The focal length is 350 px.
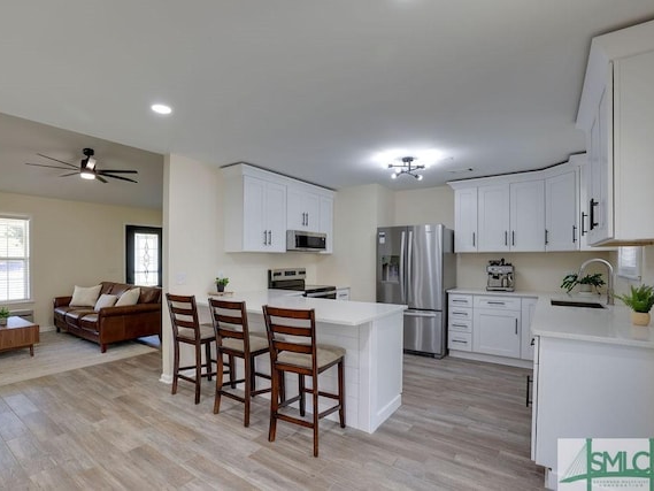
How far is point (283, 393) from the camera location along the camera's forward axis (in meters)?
3.01

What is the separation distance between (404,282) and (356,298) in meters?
0.87

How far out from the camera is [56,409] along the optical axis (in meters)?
2.99

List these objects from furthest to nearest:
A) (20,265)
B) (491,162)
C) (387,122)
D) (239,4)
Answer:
(20,265), (491,162), (387,122), (239,4)

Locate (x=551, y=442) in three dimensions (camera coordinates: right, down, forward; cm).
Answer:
(130, 114, 207)

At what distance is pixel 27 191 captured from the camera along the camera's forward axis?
19.0 feet

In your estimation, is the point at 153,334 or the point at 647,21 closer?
the point at 647,21

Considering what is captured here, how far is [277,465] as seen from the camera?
7.42ft

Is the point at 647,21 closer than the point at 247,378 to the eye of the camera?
Yes

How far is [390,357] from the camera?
9.90 ft

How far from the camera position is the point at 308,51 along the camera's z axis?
1904 millimetres

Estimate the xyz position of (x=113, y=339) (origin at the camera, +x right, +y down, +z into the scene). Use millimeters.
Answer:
(-3075, 1355, 4912)

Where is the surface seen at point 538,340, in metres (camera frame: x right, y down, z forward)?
(1.25, 0.57, 2.12)

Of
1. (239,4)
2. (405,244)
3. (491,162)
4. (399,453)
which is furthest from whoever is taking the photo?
(405,244)

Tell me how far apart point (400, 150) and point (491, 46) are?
1803 millimetres

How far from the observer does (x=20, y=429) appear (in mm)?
2644

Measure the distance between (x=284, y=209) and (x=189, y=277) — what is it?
1.57 m

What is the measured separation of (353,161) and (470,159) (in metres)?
1.31

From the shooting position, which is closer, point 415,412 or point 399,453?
point 399,453

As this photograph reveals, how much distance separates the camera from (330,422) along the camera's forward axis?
9.35 ft

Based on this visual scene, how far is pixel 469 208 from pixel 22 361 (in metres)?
6.23

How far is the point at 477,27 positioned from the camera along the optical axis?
172cm

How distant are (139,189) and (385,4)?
234 inches
